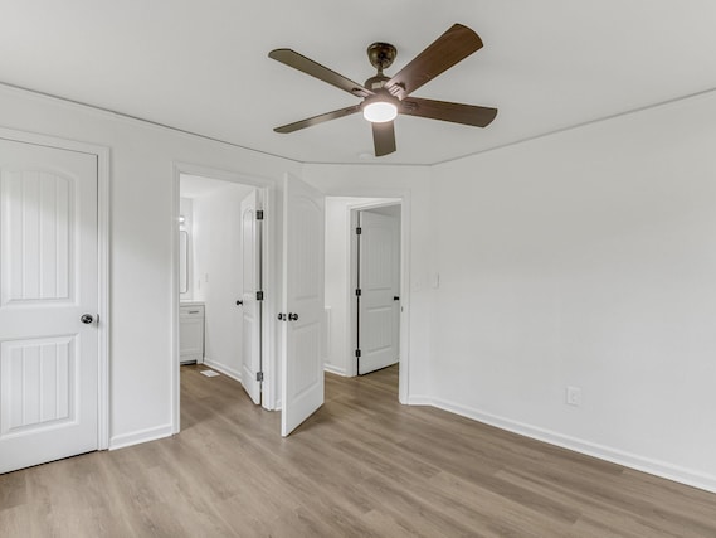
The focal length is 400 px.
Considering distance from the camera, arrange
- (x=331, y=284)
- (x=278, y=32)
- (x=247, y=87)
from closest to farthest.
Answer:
(x=278, y=32) < (x=247, y=87) < (x=331, y=284)

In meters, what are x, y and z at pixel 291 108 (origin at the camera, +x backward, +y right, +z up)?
(-2.57, -0.43, 1.04)

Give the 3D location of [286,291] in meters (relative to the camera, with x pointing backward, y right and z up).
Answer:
(-3.02, -0.55, -0.17)

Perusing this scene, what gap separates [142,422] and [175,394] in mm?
270

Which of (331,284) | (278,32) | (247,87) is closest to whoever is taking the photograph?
(278,32)

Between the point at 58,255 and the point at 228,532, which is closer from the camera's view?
the point at 228,532

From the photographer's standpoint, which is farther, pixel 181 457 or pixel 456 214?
pixel 456 214

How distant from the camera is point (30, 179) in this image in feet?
8.02

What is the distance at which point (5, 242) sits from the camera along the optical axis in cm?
237

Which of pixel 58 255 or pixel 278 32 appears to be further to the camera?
pixel 58 255

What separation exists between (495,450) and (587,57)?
250 centimetres

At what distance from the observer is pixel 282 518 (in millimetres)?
2021

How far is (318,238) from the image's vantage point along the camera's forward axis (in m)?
3.58

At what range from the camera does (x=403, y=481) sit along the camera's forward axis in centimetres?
237

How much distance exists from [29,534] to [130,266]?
1.57 m

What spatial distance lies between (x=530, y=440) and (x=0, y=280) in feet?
12.1

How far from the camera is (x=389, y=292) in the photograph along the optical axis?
5.12 meters

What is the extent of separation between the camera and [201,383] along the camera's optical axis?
4.31 m

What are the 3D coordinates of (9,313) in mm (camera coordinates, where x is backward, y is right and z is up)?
(-2394, -2095, -265)

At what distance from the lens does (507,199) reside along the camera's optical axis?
10.6 ft

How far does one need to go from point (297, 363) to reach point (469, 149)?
2.28m

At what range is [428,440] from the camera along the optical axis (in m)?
2.97

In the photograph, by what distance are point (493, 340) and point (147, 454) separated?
271 centimetres
